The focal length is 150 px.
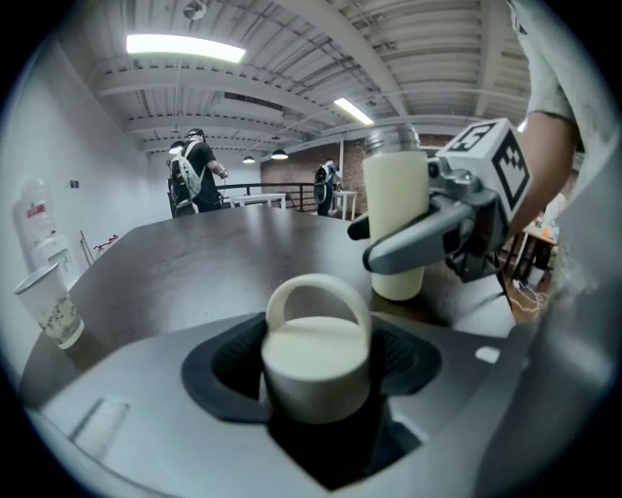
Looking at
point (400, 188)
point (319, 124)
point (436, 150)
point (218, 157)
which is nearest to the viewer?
point (400, 188)

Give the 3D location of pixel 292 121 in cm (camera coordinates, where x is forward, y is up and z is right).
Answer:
(319.9, 319.9, -52.5)

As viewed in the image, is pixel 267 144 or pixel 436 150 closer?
pixel 436 150

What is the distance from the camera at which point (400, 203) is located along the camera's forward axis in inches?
4.10

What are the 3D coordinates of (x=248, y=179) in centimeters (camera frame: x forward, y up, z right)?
(515.1, 243.2, -245.7)

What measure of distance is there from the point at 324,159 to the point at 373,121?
2012 mm

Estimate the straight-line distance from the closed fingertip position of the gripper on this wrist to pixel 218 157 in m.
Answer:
6.433

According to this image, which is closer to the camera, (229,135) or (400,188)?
(400,188)

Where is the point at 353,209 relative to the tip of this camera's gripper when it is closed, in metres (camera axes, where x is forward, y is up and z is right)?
(3.411, 0.870, 1.017)

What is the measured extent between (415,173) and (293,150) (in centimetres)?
574.7

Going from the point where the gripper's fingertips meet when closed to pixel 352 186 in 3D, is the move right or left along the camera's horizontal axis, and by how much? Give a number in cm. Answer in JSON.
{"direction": "right", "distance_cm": 112.2}

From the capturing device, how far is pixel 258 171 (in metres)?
5.258

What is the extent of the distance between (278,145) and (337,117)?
2798 mm

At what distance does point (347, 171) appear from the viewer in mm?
3859

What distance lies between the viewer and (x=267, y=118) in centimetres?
279.0

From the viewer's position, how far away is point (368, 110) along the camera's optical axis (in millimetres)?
2577

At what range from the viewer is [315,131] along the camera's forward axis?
12.141 feet

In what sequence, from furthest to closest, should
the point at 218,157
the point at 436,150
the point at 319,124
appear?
the point at 218,157 > the point at 319,124 > the point at 436,150

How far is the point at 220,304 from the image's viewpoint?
4.83 inches

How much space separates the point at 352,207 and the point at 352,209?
10.0 cm

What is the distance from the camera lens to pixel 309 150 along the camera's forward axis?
14.387 feet

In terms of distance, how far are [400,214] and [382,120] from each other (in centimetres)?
389.5

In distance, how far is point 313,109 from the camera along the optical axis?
2.623m

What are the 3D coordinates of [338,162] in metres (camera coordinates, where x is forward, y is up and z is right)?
(3.903, 2.300, 0.771)

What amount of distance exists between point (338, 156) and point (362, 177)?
96.0cm
